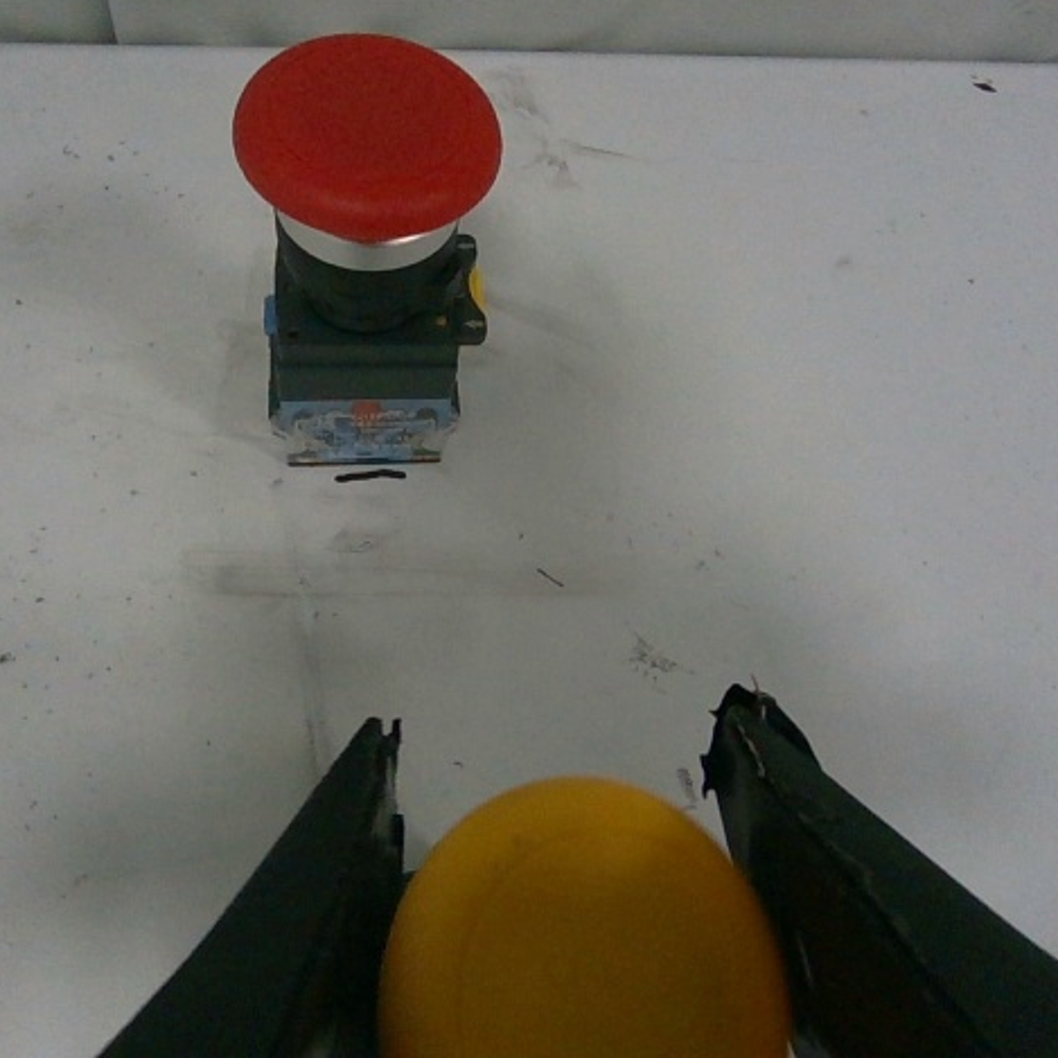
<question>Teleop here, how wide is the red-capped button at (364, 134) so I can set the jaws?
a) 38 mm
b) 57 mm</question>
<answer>a) 38 mm</answer>
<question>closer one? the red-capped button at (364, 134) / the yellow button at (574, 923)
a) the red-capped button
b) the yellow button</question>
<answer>b) the yellow button</answer>
